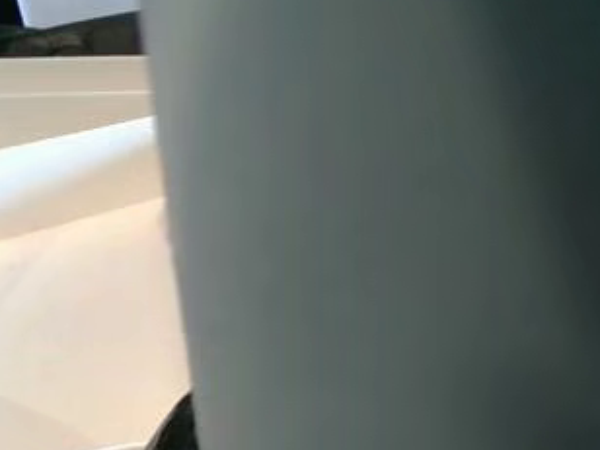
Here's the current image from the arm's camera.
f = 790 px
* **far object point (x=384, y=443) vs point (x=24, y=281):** point (x=24, y=281)
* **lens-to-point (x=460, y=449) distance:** 49 mm
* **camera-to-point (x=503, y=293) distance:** 46 mm
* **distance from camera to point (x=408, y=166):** 48 mm
